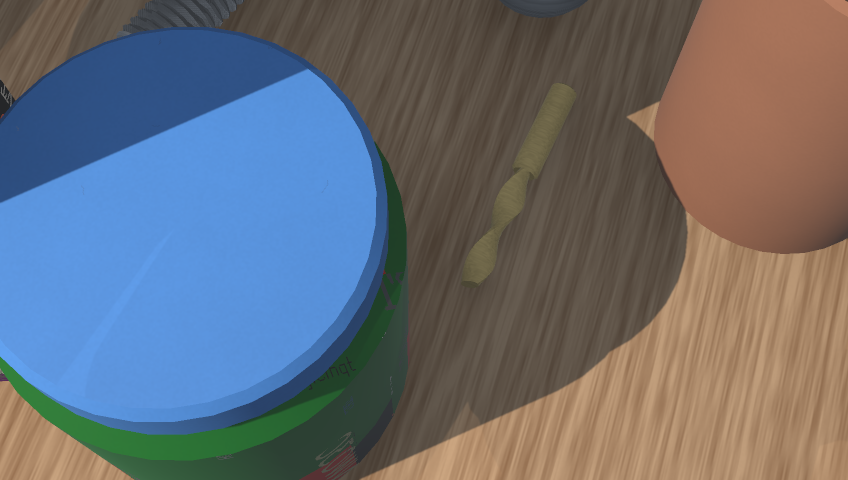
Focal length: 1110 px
Compute the depth of the jar at <202, 260> in camera coordinates.

around 0.205 m

Depth reading at pixel <669, 327>?

around 0.307 m

What is the Euclidean distance between pixel <669, 327> and the jar at <202, 260>?

around 0.150 m

From the camera, how far is pixel <16, 245>?

around 0.206 m

